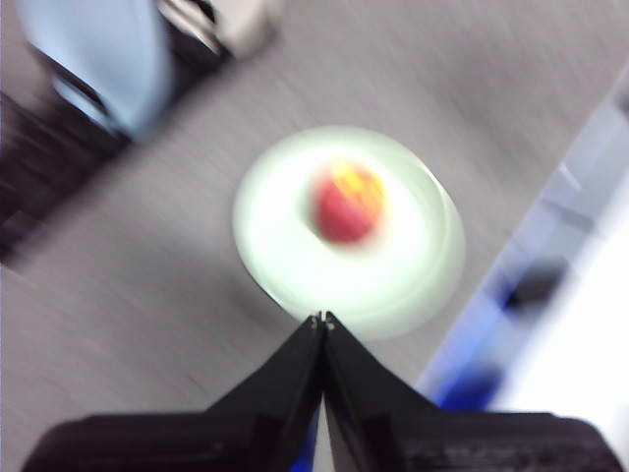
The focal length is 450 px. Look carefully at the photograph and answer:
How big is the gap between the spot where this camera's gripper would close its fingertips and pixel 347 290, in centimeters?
28.4

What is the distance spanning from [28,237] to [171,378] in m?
0.207

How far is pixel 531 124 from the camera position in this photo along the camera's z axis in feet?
1.635

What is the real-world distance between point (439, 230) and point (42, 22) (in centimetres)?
47.2

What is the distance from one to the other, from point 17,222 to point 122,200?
96 millimetres

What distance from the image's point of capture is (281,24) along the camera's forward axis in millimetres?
577

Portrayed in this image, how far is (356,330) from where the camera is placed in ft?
1.303

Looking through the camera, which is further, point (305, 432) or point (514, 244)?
point (514, 244)

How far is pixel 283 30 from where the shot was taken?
571mm

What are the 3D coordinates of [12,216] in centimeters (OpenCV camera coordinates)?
(-30.1, -2.0, 43.5)

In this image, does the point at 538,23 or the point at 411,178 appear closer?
the point at 411,178

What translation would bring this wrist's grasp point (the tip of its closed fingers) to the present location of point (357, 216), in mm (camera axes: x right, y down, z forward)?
(33, -46, 284)

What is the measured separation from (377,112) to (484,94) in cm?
12.6

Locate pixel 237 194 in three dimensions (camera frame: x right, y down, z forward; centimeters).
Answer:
(-8.8, -4.5, 46.7)

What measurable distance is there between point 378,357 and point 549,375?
14.6 centimetres

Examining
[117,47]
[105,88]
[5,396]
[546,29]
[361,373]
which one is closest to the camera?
[361,373]

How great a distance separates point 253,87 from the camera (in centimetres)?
53.1

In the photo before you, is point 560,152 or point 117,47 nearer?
point 117,47

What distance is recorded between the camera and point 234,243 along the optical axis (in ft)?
1.448

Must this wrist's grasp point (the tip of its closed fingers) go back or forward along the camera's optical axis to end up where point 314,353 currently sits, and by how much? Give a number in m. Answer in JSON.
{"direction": "back", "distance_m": 0.026}

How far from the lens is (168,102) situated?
0.498m

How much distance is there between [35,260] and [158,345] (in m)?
0.158

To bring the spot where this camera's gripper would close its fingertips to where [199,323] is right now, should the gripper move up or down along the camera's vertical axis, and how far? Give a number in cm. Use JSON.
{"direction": "down", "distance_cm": 5.1}

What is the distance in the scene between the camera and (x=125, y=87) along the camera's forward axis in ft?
1.519

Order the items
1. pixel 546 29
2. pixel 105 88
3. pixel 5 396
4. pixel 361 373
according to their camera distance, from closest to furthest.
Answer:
pixel 361 373, pixel 5 396, pixel 105 88, pixel 546 29

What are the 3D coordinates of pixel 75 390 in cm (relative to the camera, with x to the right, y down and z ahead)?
(-21.0, 13.1, 38.1)

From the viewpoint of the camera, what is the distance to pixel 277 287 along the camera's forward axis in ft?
1.356
